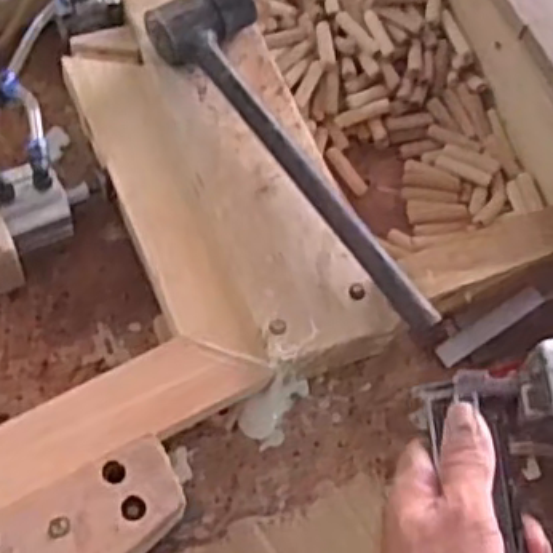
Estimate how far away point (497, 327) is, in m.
0.724
